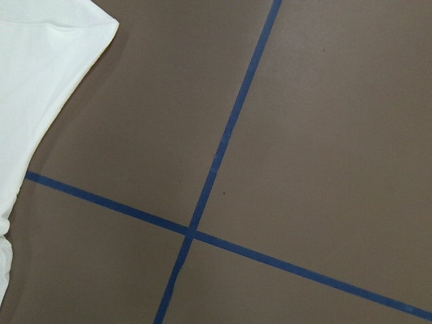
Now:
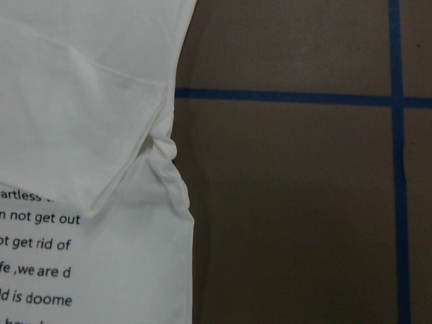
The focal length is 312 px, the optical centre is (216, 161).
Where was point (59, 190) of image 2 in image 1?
out of view
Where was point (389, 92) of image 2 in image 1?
[188, 223]
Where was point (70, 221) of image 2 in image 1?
out of view
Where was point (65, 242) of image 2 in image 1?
out of view
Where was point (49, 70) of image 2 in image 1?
out of view
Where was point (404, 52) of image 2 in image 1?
[211, 196]
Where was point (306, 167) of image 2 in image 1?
[107, 263]
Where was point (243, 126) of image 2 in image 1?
[71, 218]
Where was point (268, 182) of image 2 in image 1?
[76, 266]
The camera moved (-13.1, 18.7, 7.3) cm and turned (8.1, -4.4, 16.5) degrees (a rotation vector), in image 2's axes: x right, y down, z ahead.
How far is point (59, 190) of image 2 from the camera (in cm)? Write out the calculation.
Same point in image 1: out of view, so can't triangulate
Depth: about 27.5 cm
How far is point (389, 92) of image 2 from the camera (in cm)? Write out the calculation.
Same point in image 1: (188, 223)
Lens distortion: small
Without the rotation = (188, 223) rotated by (-8.1, 4.4, -16.5) degrees = (237, 272)
Disparity in y = 272 - 92 = 180 px
Pixels from centre = 272 - 161 = 111 px
Depth = (focal length * move down - pixels from centre * move ahead) / disparity = (312 * 18.7 - 111 * 7.3) / 180 = (5834.4 - 810.3) / 180 = 5024.1 / 180 = 27.9 cm
